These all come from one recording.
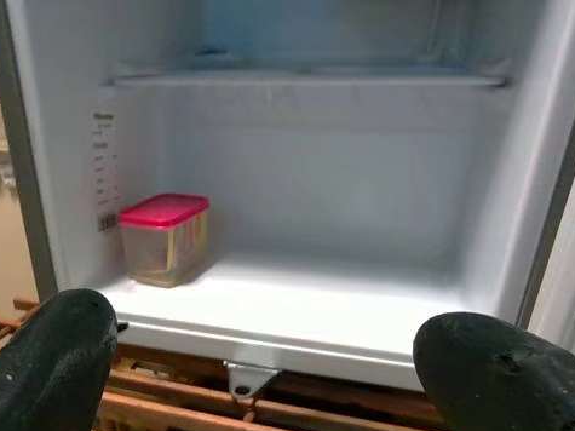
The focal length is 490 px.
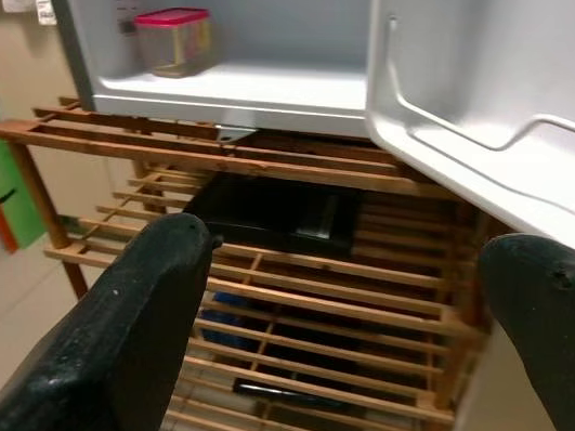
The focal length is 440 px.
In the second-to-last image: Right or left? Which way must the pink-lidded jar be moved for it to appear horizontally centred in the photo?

right

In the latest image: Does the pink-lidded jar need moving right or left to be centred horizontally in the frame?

right

